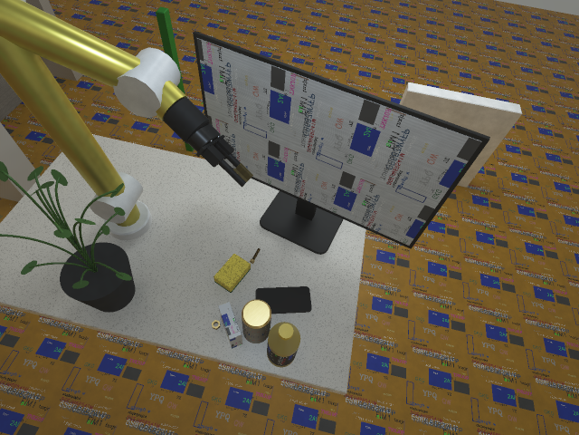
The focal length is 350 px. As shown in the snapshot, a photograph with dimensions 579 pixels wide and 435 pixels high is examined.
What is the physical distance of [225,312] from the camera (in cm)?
80.9

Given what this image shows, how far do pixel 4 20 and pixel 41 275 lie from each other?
61.2 cm

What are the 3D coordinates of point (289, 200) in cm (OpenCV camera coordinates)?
(0.1, -5.2, 109.2)

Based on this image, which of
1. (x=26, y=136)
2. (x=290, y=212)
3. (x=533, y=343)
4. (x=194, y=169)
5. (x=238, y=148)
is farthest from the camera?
(x=26, y=136)

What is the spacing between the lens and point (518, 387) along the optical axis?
5.455 feet

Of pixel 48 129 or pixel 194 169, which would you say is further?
pixel 194 169

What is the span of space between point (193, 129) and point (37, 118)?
298 mm

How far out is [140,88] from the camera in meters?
0.653

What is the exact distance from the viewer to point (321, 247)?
100.4 cm

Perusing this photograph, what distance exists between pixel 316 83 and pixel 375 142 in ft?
0.558

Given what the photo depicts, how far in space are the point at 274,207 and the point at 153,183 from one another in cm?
39.0

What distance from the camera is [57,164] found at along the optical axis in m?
1.116

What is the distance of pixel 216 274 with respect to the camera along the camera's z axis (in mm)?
909

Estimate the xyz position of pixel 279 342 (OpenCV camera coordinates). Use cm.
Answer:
(-2.1, 25.5, 72.0)

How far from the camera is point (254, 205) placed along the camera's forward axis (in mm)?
1084

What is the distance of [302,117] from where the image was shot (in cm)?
76.6
